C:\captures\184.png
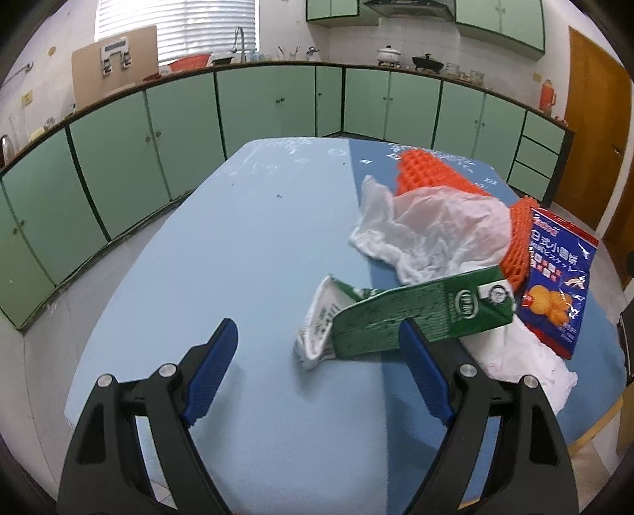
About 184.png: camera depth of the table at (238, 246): 21.7 cm
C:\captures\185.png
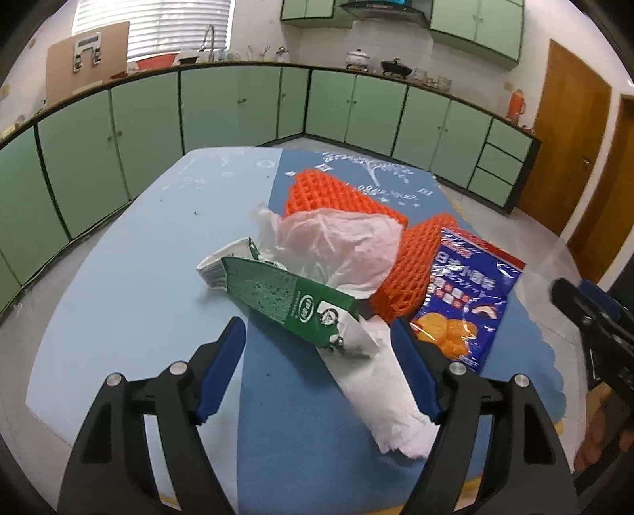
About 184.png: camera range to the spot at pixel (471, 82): 130.4 cm
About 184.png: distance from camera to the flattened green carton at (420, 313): 12.4 cm
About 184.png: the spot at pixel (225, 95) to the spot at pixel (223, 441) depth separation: 103.8 cm
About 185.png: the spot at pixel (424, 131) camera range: 168.9 cm
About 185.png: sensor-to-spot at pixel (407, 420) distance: 11.8 cm
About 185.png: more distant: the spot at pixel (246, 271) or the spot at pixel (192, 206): The spot at pixel (192, 206)
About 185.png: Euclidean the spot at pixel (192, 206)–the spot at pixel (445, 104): 201.8 cm
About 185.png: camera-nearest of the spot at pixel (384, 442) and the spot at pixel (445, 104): The spot at pixel (384, 442)
